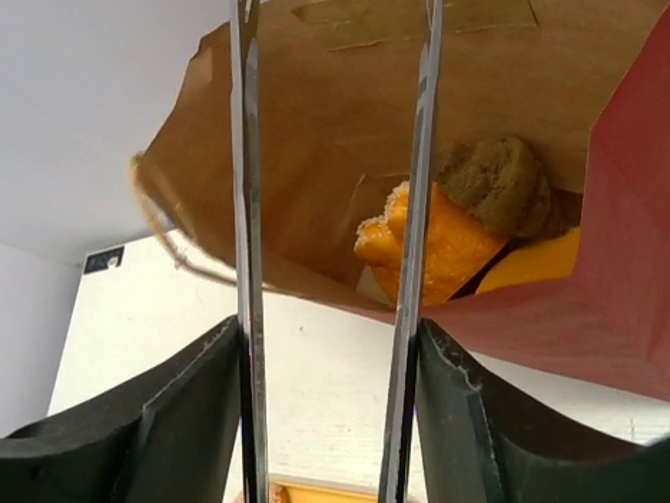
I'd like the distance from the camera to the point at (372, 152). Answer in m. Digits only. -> 0.502
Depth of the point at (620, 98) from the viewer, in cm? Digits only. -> 19.5
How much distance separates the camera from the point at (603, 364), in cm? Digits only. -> 28.5
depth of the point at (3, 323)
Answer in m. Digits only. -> 0.894
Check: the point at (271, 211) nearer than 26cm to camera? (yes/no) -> No
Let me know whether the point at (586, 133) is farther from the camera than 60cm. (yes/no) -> No
